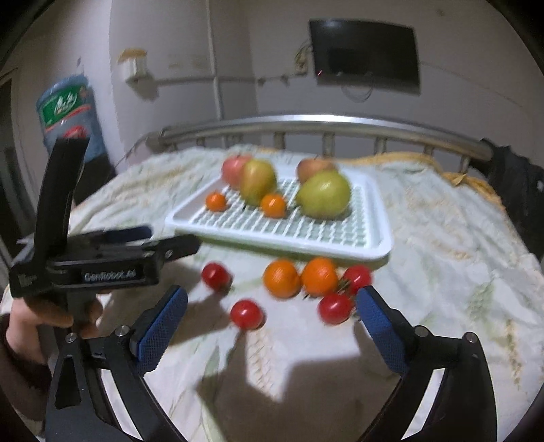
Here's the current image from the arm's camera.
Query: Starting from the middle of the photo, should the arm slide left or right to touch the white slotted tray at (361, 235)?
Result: right
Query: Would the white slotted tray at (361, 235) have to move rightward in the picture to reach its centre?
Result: no
